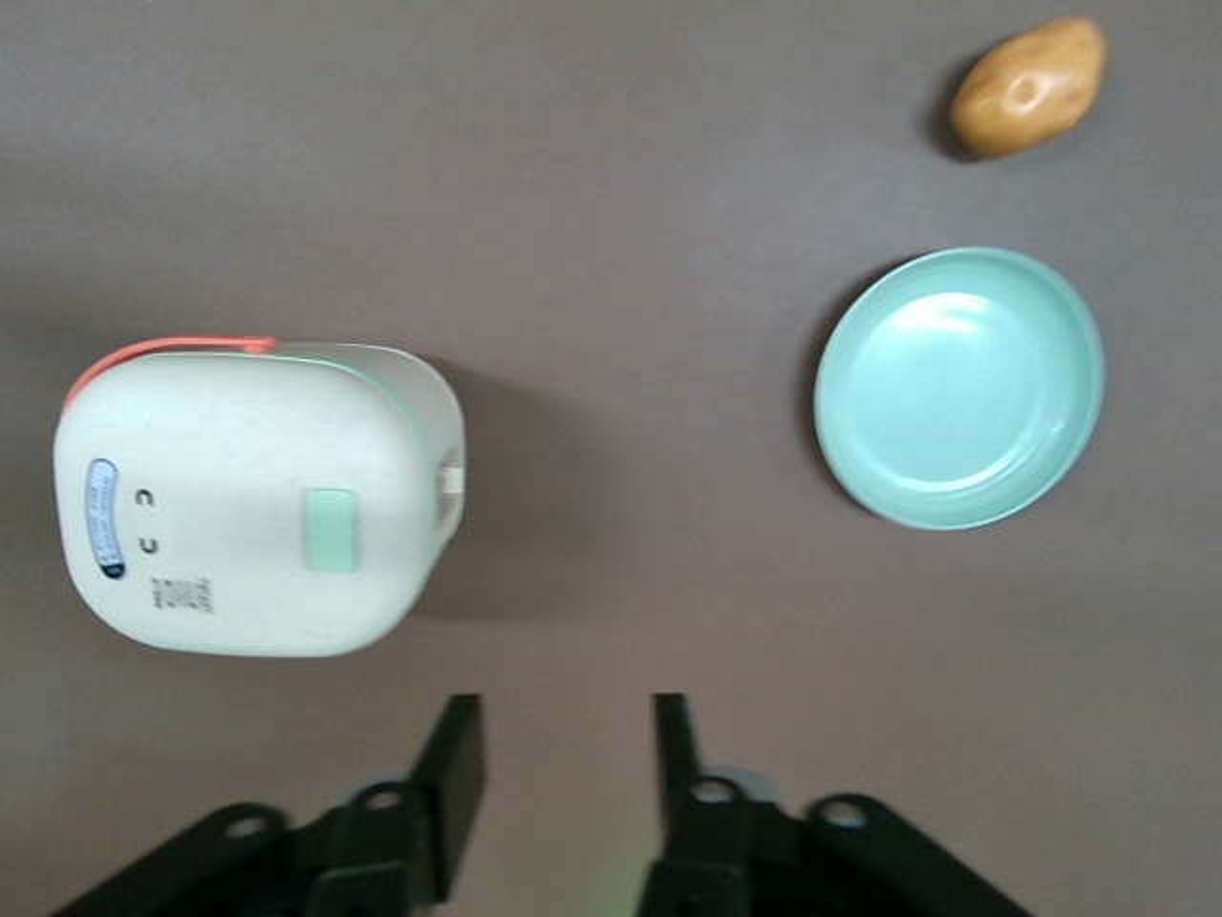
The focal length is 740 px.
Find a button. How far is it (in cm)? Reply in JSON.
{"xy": [329, 511], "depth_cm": 36.4}
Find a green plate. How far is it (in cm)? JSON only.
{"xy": [961, 373], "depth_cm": 52.1}
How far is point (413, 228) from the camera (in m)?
0.509
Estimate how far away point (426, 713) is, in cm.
58.9
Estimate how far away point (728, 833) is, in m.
0.097
